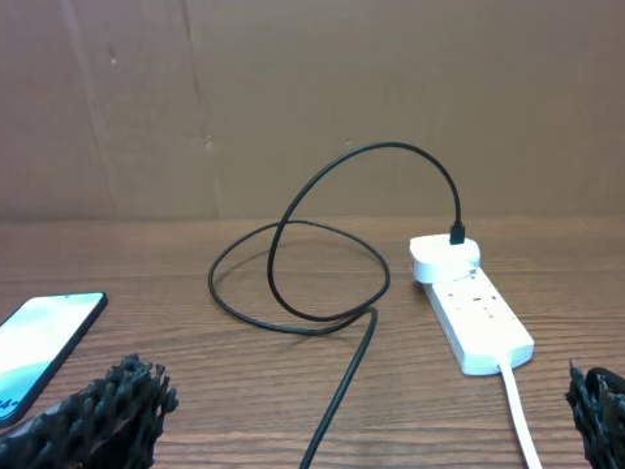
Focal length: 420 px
lateral move to align with the phone at pixel (11, 366): Left by 29 centimetres
the phone at pixel (11, 366) approach depth from the jaw tips: 19 centimetres
